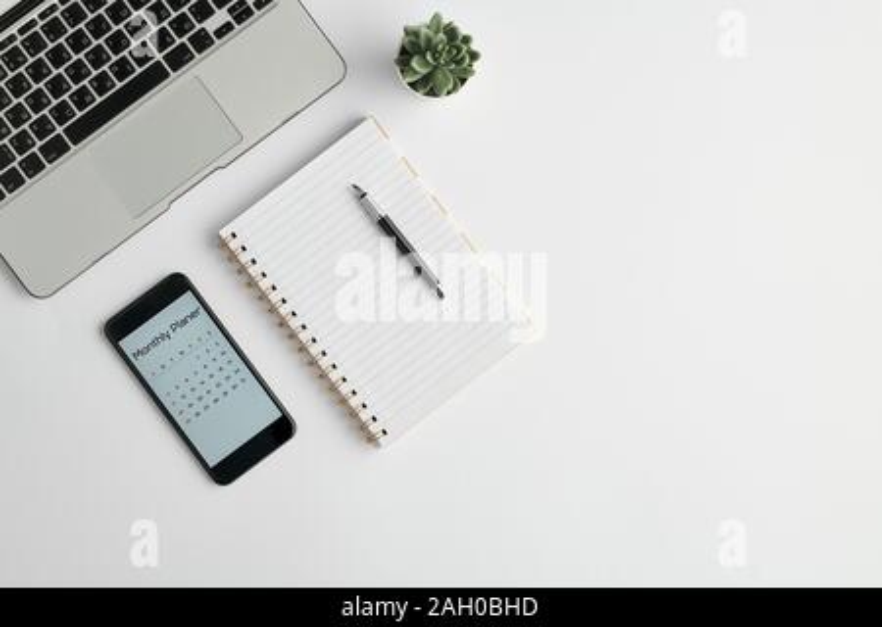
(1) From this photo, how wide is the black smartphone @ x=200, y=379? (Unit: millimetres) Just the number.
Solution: 79
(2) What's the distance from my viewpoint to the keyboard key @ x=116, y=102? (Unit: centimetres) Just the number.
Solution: 120.8
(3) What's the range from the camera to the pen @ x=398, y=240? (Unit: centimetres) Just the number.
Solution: 124.5
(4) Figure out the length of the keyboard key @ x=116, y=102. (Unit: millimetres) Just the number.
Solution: 91
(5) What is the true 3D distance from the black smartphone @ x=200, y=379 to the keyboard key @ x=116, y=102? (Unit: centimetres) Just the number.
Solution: 22.5
